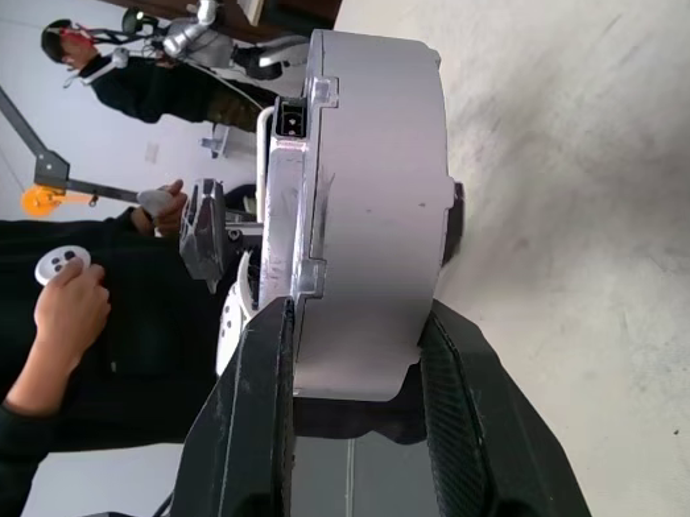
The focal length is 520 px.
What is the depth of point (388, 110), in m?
0.09
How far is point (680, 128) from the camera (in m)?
0.18
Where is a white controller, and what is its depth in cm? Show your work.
Location: (61, 267)
Endpoints: (34, 274), (86, 250)
Size in the image = √((86 − 34)² + (274 − 250)²) = 57 px
Physical size ≈ 7.4 cm
Depth = focal length × physical size ÷ size in the image = 520 × 7.4 ÷ 57 = 67.5 cm
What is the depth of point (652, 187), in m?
0.19
